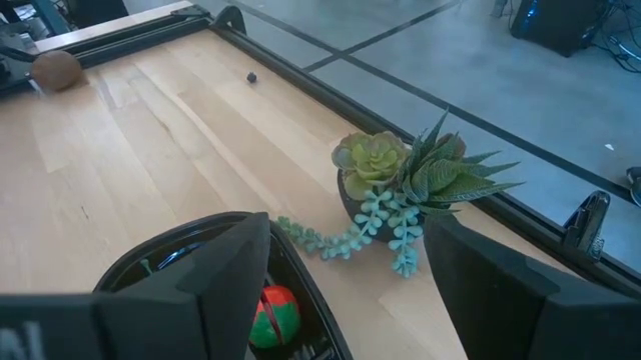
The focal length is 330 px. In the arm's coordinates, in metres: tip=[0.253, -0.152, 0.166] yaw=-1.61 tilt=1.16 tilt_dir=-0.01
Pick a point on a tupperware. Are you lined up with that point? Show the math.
Tupperware: pixel (131, 272)
Going straight down, the gripper lands: below the image
Error right in the image: about -0.166 m
Error up in the image: about 0.065 m
Image right, in the arm's axes = (cos(yaw), sin(yaw)) = (cos(-1.61), sin(-1.61)) = (-0.039, -0.999)
Image up, in the arm's axes = (-sin(yaw), cos(yaw)) = (0.999, -0.039)
Move = error right * image right + error up * image up = -0.166 * (-0.039, -0.999) + 0.065 * (0.999, -0.039) = (0.071, 0.163) m
Target = tip + move = (0.253, -0.152) + (0.071, 0.163) = (0.324, 0.011) m
Length of the move = sqrt(0.071^2 + 0.163^2) = 0.178 m
Lined up (within 0.02 m)? 0.178 >= 0.02, so no
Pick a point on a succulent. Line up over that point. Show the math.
Succulent: pixel (407, 185)
Going straight down, the gripper lands: below the image
Error right in the image: about 0.049 m
Error up in the image: about 0.106 m
Image right, in the arm's axes = (cos(yaw), sin(yaw)) = (cos(-1.61), sin(-1.61)) = (-0.039, -0.999)
Image up, in the arm's axes = (-sin(yaw), cos(yaw)) = (0.999, -0.039)
Move = error right * image right + error up * image up = 0.049 * (-0.039, -0.999) + 0.106 * (0.999, -0.039) = (0.104, -0.053) m
Target = tip + move = (0.253, -0.152) + (0.104, -0.053) = (0.357, -0.205) m
Length of the move = sqrt(0.104^2 + (-0.053)^2) = 0.117 m
Lined up before the move (within 0.02 m)? 0.117 >= 0.02, so no
